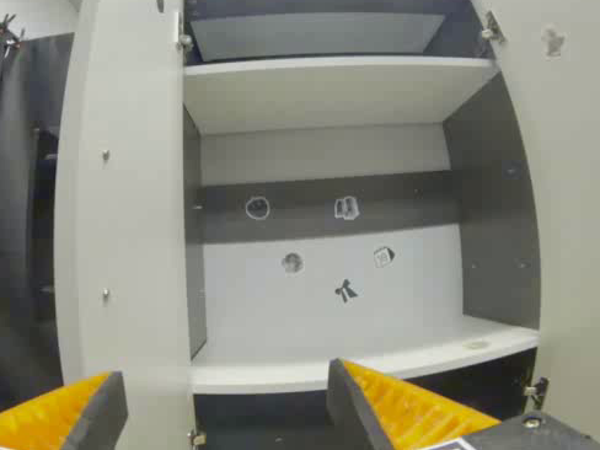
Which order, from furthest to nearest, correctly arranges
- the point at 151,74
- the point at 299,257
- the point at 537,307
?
the point at 299,257 > the point at 537,307 > the point at 151,74

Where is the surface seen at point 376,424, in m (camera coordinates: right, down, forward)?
(0.027, 0.072, 0.109)

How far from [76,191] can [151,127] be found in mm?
153

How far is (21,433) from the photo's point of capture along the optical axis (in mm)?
82

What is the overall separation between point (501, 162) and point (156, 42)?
1.646 feet

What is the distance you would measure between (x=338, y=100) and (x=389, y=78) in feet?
0.300

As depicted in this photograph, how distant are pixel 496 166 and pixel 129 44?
532 millimetres

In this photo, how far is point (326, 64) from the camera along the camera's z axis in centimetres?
46.2

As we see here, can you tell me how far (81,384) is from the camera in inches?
4.83

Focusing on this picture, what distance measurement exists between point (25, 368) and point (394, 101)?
3.640ft

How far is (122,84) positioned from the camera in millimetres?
248

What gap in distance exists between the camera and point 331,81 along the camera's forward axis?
507 millimetres

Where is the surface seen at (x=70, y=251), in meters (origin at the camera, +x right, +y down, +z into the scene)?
(-0.120, 0.019, 0.183)

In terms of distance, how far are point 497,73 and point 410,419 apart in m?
0.568

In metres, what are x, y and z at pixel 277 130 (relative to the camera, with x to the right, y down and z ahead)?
(-0.037, -0.185, 0.667)

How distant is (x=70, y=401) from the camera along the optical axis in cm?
11.0

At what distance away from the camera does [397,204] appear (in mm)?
675

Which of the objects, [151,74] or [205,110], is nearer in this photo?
[151,74]

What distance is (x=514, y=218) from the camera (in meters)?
0.516

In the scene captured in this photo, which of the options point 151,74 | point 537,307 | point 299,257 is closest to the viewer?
point 151,74

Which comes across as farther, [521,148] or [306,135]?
[306,135]

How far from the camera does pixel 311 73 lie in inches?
18.80
